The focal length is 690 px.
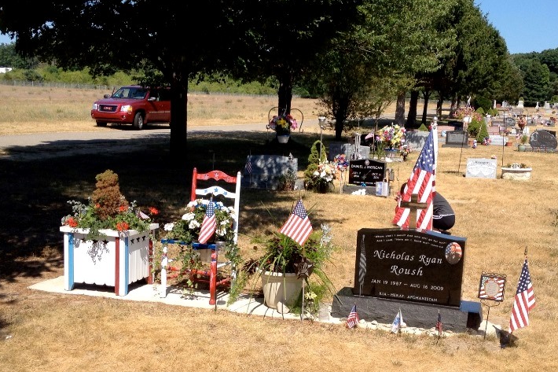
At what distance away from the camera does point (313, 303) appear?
8.38 metres

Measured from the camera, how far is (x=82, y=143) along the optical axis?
86.1 feet

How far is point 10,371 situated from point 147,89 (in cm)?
2466

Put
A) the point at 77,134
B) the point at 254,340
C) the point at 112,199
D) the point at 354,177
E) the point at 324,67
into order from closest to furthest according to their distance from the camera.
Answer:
1. the point at 254,340
2. the point at 112,199
3. the point at 354,177
4. the point at 324,67
5. the point at 77,134

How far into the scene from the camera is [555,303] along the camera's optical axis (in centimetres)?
930

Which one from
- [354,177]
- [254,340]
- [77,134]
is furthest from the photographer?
[77,134]

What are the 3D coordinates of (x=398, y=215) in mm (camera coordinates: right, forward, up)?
(1520, 8656, -379)

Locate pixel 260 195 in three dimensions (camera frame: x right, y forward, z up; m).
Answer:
(-0.46, 17.47, -0.24)

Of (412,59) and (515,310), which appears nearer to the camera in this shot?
(515,310)

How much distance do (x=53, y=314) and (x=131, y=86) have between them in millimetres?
28031

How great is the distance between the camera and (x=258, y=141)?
31.5 metres

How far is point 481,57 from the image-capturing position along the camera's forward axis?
49.8 meters

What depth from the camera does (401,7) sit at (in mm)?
26387

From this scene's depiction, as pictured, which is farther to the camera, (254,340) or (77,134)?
(77,134)

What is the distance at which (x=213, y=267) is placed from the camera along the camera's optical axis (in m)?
8.63

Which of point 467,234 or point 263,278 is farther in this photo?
point 467,234

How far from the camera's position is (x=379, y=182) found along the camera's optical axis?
61.8 feet

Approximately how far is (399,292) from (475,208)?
31.4ft

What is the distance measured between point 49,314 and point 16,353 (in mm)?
1163

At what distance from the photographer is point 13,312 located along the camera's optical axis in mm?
8162

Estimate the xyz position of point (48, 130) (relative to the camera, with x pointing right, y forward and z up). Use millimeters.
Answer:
(-10021, 30780, 2424)

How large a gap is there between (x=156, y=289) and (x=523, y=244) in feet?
24.4

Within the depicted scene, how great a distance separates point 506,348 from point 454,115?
2298 inches
